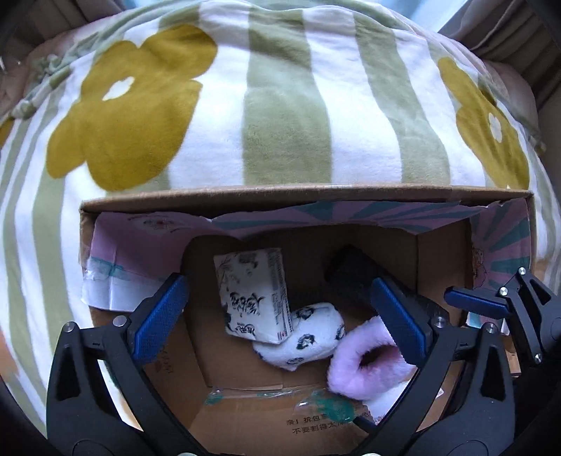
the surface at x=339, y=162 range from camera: 16.7 cm
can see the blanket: Yep
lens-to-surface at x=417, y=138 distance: 18.2 cm
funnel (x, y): Not found
